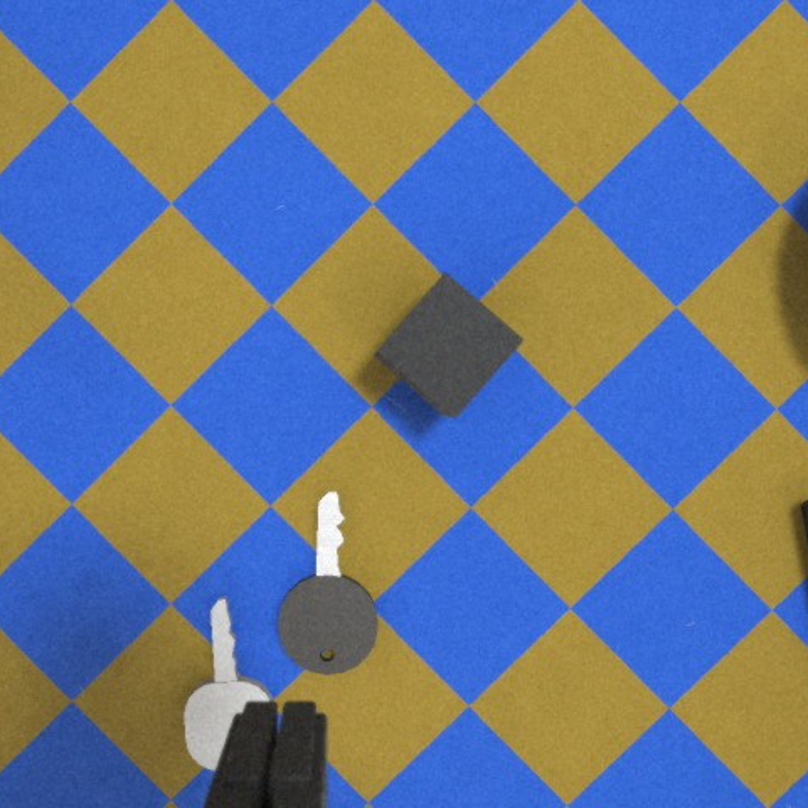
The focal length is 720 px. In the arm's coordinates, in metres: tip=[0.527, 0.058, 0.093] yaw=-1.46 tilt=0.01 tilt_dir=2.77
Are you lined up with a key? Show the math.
Key: pixel (327, 606)
Where the gripper would land: (312, 584)
Gap right in the picture ≈ 0.004 m
Gap up in the picture ≈ -0.007 m
Picture right, in the arm's axes = (cos(yaw), sin(yaw)) = (cos(-1.46), sin(-1.46)) = (0.111, -0.994)
Picture up, in the arm's axes = (-sin(yaw), cos(yaw)) = (0.994, 0.111)
Move = gap right × picture right + gap up × picture up = 0.004 × (0.111, -0.994) + (-0.007) × (0.994, 0.111) = (-0.007, -0.005) m
Target = tip + move = (0.527, 0.058) + (-0.007, -0.005) = (0.520, 0.053) m
Distance to move = √((-0.007)² + (-0.005)²) = 0.009 m
Lined up (within 0.02 m)? 0.009 < 0.02, so yes
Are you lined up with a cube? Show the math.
Cube: pixel (448, 347)
Where the gripper would land: (312, 584)
Gap right in the picture ≈ 0.035 m
Gap up in the picture ≈ 0.064 m
Picture right, in the arm's axes = (cos(yaw), sin(yaw)) = (cos(-1.46), sin(-1.46)) = (0.111, -0.994)
Picture up, in the arm's axes = (-sin(yaw), cos(yaw)) = (0.994, 0.111)
Move = gap right × picture right + gap up × picture up = 0.035 × (0.111, -0.994) + 0.064 × (0.994, 0.111) = (0.068, -0.028) m
Target = tip + move = (0.527, 0.058) + (0.068, -0.028) = (0.595, 0.030) m
Distance to move = √(0.068² + (-0.028)²) = 0.074 m
Lined up (within 0.02 m)? 0.074 ≥ 0.02, so no
